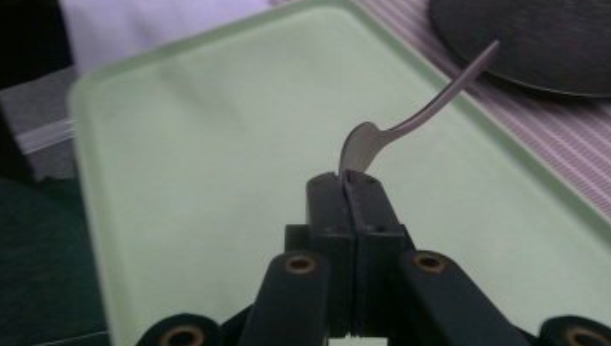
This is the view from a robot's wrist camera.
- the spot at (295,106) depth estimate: 29.4 centimetres
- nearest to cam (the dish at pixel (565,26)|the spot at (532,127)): the spot at (532,127)
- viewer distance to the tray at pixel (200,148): 27.5 centimetres
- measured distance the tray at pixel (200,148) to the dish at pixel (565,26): 32.1 centimetres
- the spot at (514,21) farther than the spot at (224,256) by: 10.9 centimetres
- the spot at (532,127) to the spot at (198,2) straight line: 33.9 centimetres
